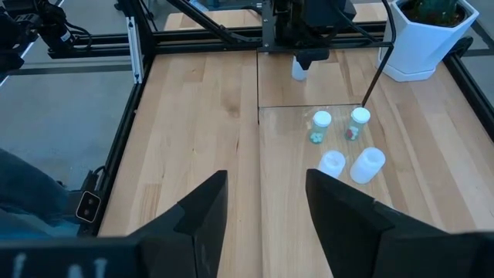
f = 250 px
Operator: Is the stray bottle at (360, 114) leftwards compared to the claw? Yes or no?
Robot: No
Operator: Would a 0.18 meters advance of the TCP along its approach vector fall short of the stray bottle at (360, 114)? Yes or no?
Robot: Yes
